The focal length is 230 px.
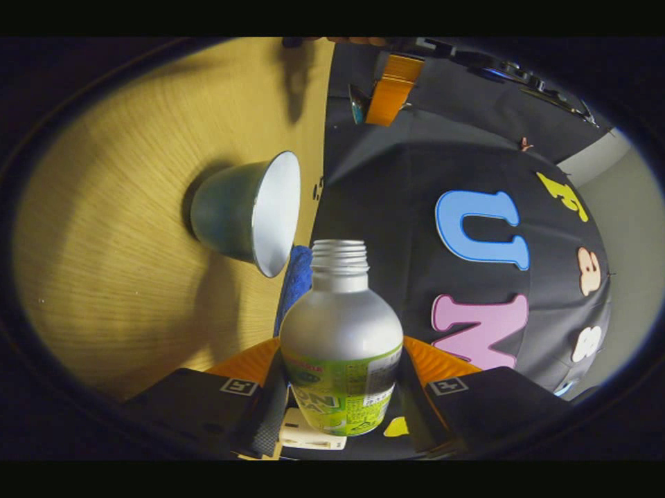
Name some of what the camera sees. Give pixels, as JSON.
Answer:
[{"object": "teacup", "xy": [246, 210]}, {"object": "silver water bottle", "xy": [341, 339]}]

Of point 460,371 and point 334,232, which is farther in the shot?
point 334,232

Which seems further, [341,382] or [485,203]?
[485,203]

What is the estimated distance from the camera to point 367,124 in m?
0.549

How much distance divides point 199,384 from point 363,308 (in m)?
0.091

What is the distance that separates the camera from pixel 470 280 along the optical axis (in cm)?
49.0

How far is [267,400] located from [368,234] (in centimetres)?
55.7

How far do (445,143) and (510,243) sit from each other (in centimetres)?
38.8

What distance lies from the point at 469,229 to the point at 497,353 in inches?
15.81

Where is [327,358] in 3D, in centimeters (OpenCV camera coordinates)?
(-0.3, 5.7, 9.0)

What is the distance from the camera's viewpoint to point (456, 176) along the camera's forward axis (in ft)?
1.766

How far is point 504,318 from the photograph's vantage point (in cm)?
42.9

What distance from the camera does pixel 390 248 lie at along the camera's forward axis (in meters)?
0.572

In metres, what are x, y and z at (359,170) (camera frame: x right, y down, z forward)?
(0.076, -0.261, 0.601)

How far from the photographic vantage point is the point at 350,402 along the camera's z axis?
9.6 centimetres

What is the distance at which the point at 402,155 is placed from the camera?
55.8 cm

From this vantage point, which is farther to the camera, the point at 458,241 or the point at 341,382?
the point at 458,241

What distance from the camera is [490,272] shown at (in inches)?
19.04
